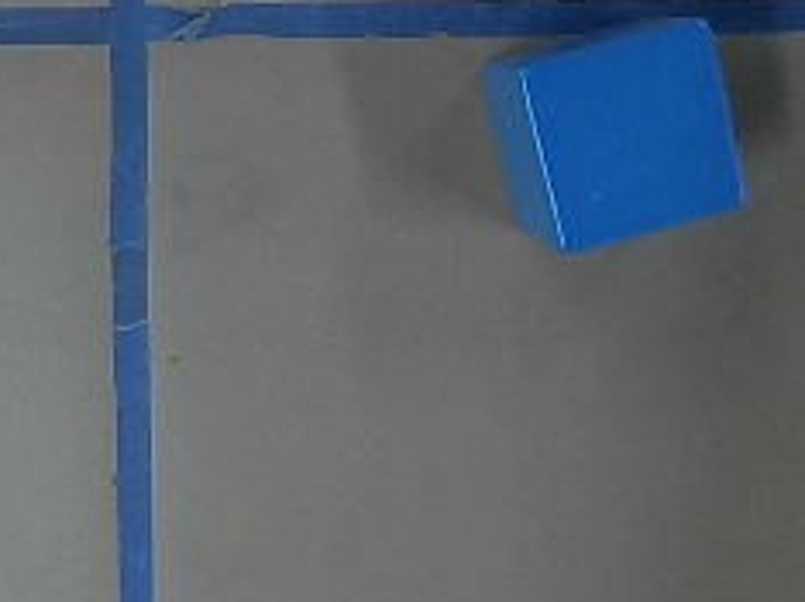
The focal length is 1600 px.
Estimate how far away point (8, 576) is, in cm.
46.9
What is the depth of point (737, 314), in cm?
46.0
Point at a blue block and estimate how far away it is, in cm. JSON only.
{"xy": [617, 129], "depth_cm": 40.0}
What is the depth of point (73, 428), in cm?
46.2
